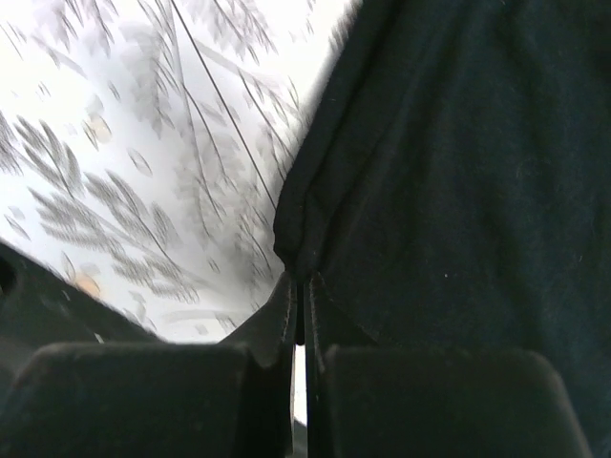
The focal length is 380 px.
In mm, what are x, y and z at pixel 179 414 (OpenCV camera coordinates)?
(-10, 15, 30)

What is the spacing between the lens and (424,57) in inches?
4.60

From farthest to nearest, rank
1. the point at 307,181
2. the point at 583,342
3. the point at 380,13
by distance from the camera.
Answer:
the point at 583,342 > the point at 307,181 > the point at 380,13

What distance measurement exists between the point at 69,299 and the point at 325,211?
11.6 centimetres

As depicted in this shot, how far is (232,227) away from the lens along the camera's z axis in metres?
0.143

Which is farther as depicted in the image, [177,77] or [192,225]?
[192,225]

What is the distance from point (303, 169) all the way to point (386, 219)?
36 millimetres

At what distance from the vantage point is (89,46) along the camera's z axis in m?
0.115

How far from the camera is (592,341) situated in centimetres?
16.1

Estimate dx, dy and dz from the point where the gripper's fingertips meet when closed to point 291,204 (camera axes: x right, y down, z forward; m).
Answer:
(-0.004, -0.030, -0.011)

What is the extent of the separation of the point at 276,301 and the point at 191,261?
0.057 metres

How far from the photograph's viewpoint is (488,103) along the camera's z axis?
0.398ft

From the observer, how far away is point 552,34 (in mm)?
112

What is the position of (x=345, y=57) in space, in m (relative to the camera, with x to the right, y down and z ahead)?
(0.012, -0.056, 0.119)

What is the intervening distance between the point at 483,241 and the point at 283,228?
2.95 inches

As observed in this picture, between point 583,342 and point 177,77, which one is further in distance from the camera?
point 583,342

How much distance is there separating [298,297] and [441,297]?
6.4 cm

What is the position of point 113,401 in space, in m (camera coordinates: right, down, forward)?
(-0.016, 0.014, 0.031)

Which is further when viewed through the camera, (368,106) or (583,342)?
(583,342)

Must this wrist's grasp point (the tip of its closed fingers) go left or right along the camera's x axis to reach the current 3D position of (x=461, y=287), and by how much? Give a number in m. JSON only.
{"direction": "right", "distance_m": 0.062}

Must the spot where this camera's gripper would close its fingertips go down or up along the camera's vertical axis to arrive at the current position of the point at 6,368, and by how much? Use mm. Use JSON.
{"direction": "down", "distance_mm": 44}

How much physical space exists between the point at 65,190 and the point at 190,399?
13.3 centimetres

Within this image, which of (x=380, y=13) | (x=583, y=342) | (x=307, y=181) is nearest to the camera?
(x=380, y=13)

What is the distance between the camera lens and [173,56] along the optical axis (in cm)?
11.7

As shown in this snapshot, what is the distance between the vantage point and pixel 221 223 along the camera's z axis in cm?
14.3

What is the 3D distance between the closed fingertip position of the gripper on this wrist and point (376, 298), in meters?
0.030

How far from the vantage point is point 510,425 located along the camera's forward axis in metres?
0.030
